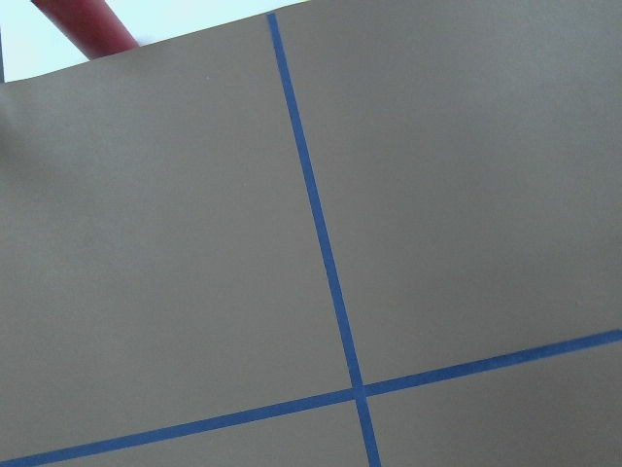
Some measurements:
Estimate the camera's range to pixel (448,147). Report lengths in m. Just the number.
0.447
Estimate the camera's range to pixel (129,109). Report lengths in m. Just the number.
0.490
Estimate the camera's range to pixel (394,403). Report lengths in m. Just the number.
0.411
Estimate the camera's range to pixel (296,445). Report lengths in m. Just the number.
0.414
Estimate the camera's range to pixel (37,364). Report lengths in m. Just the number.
0.452
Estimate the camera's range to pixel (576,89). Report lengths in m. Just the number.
0.443
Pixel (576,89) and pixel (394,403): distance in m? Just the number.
0.348
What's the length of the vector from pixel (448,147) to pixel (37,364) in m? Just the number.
0.459
